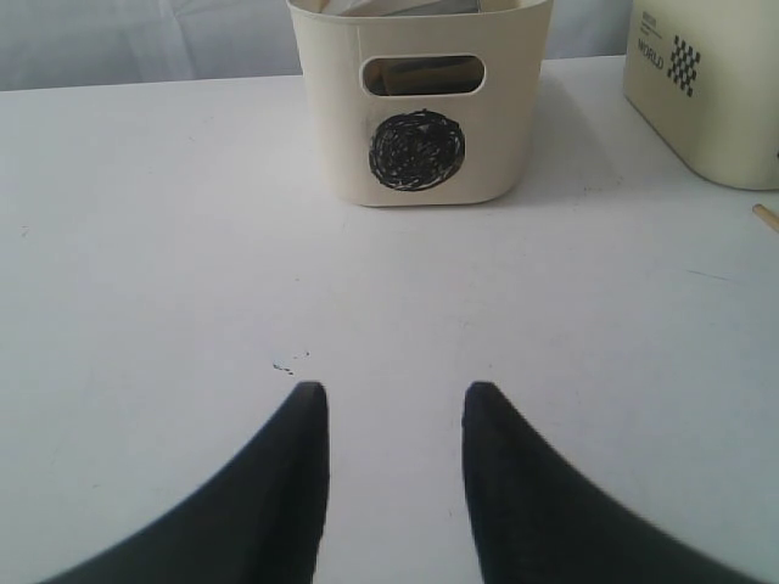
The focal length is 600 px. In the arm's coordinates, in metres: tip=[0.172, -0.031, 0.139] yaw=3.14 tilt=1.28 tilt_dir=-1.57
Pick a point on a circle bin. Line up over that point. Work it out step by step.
Circle bin: at (416, 150)
Going straight down, the gripper lands: below the image
Gap right in the image ≈ 0.019 m
Gap up in the image ≈ 0.303 m
Image right, in the arm's axes = (cos(yaw), sin(yaw)) = (cos(3.14), sin(3.14)) = (-1.000, 0.002)
Image up, in the arm's axes = (-sin(yaw), cos(yaw)) = (-0.002, -1.000)
Move = gap right × image right + gap up × image up = 0.019 × (-1.000, 0.002) + 0.303 × (-0.002, -1.000) = (-0.020, -0.303) m
Target = tip + move = (0.172, -0.031) + (-0.020, -0.303) = (0.152, -0.334) m
Distance to move = √((-0.020)² + (-0.303)²) = 0.304 m
Already lined up (within 0.02 m)? 0.304 ≥ 0.02, so no
